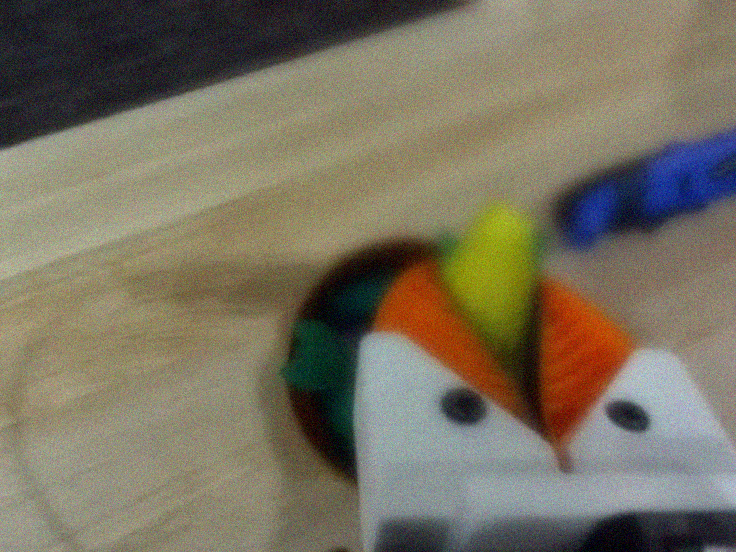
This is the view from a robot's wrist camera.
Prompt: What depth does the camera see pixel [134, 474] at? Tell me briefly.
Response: Judging by eye, pixel [134, 474] is 34.2cm from the camera.

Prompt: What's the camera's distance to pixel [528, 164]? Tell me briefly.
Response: Pixel [528, 164] appears at a camera distance of 45.1cm.

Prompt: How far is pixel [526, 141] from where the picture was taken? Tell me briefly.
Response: Pixel [526, 141] appears at a camera distance of 45.6cm.

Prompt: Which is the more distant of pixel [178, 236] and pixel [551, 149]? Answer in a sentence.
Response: Ranking pixel [178, 236] and pixel [551, 149] by depth, the farther comes out as pixel [551, 149].

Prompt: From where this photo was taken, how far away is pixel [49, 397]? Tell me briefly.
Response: The camera's distance to pixel [49, 397] comes out to 34.2cm.

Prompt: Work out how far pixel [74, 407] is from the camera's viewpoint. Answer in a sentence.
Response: From where the picture was taken, pixel [74, 407] is about 34.4cm away.

